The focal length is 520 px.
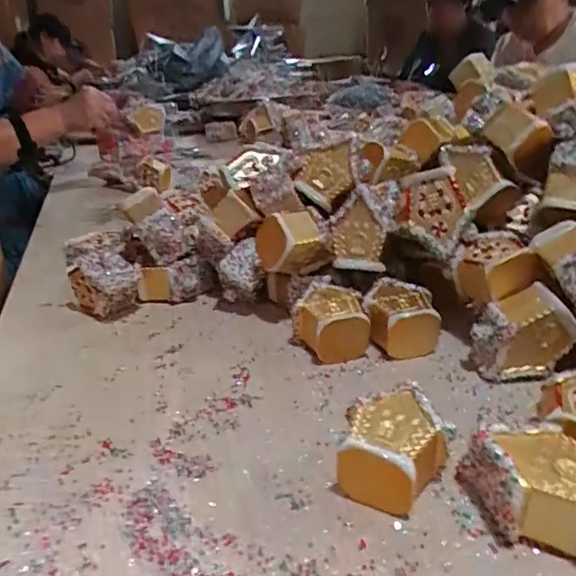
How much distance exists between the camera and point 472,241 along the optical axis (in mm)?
501

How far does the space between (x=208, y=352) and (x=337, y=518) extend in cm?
23.1

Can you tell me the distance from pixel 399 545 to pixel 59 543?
205 mm

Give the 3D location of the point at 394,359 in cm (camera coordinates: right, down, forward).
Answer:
(9.7, 6.5, 47.2)

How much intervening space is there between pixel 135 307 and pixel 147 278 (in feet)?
0.126

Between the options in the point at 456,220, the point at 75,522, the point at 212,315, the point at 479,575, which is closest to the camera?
the point at 479,575

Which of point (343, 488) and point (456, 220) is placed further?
point (456, 220)

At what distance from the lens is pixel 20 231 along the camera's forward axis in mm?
1096

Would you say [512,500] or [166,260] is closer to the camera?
[512,500]

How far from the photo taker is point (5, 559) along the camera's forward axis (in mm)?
311

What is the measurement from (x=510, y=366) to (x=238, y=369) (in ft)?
0.768

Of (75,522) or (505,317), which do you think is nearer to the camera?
(75,522)

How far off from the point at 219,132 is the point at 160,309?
1267 millimetres

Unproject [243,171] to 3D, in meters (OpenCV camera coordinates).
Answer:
(-0.054, -0.142, 0.640)

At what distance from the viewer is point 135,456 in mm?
381

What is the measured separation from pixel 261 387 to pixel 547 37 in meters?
1.764

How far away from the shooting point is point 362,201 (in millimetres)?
512

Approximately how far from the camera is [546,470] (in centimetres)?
29.7

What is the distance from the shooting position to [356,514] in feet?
1.068

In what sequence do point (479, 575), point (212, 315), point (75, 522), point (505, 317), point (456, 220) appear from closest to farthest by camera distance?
point (479, 575)
point (75, 522)
point (505, 317)
point (456, 220)
point (212, 315)

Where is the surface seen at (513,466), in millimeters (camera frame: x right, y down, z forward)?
(127, 101, 294)

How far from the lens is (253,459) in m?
0.372

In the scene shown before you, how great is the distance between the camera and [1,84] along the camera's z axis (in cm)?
137.9
